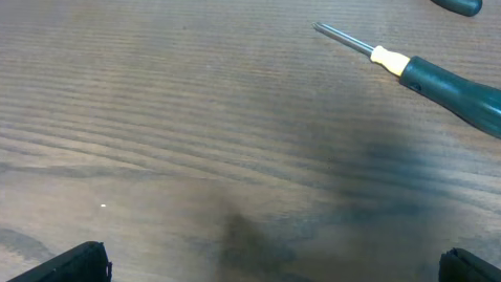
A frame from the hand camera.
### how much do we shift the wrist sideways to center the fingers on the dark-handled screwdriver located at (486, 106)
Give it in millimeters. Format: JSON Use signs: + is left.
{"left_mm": -113}

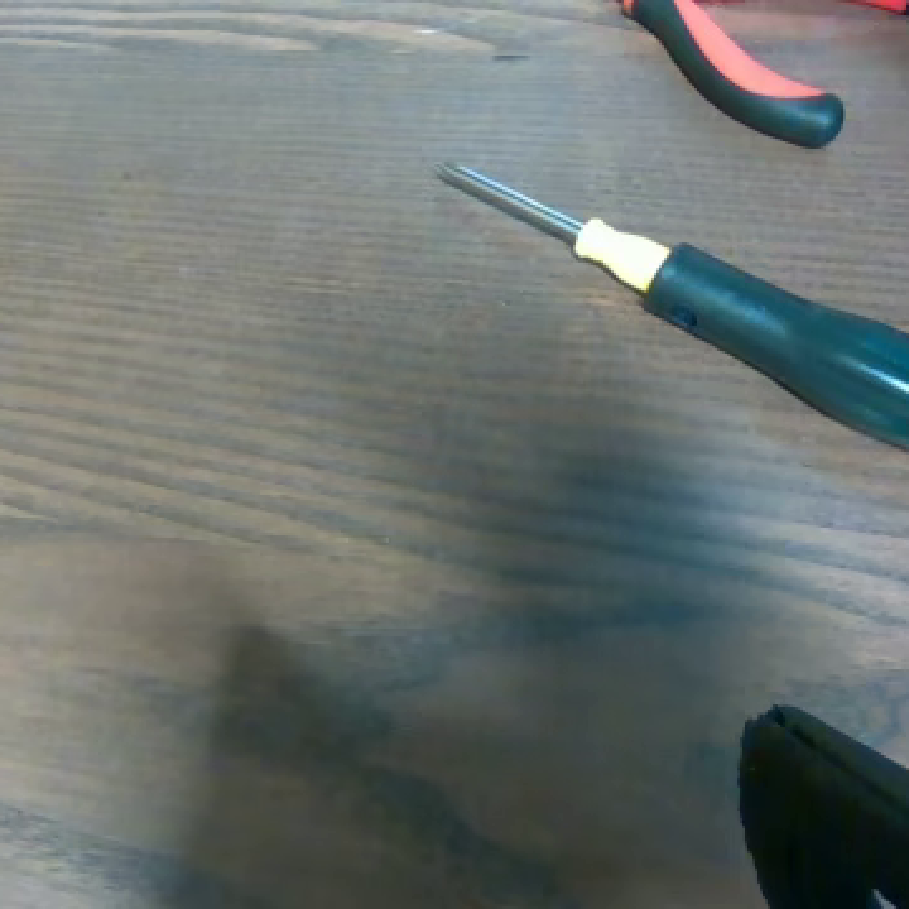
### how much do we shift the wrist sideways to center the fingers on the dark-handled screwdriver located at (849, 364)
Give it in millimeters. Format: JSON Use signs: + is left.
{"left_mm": -112}

